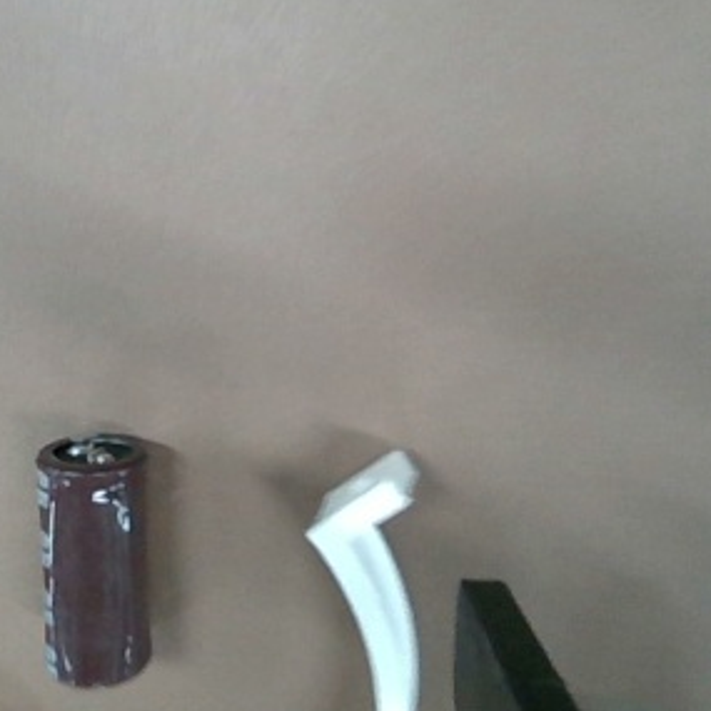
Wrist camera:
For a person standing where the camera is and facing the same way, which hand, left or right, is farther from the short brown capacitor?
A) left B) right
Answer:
B
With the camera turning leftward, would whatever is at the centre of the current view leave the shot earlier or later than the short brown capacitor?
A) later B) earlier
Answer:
B
